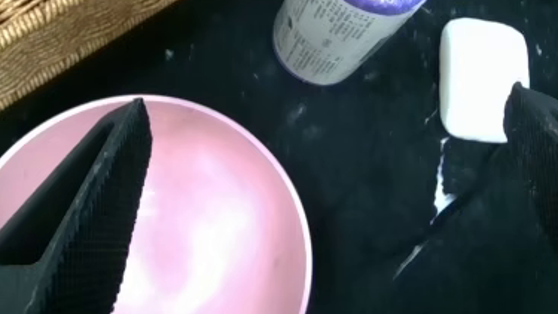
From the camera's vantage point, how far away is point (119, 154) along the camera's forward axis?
0.330 feet

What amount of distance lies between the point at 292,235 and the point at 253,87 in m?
0.113

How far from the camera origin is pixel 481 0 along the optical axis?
0.361 meters

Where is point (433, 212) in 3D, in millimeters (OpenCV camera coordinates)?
(102, 36, 319)

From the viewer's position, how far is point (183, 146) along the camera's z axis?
261 mm

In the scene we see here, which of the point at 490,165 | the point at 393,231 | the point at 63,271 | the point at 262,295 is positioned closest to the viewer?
the point at 63,271

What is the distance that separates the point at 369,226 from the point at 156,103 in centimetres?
15.7

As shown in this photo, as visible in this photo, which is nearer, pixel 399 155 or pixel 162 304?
pixel 162 304

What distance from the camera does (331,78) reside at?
0.304 metres

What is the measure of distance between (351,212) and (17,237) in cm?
24.5

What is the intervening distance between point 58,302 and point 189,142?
0.607 ft

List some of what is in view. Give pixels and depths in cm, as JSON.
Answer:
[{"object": "bowl", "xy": [194, 261], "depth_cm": 28.0}, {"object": "white soap bar", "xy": [481, 79], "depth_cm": 32.3}]

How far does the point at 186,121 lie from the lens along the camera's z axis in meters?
0.240

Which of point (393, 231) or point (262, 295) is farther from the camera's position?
point (393, 231)

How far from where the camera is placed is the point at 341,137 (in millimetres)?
316

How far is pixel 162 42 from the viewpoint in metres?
0.304

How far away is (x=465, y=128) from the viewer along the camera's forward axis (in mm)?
318

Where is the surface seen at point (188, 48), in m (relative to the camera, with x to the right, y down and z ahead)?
(-0.058, -0.070, 0.306)
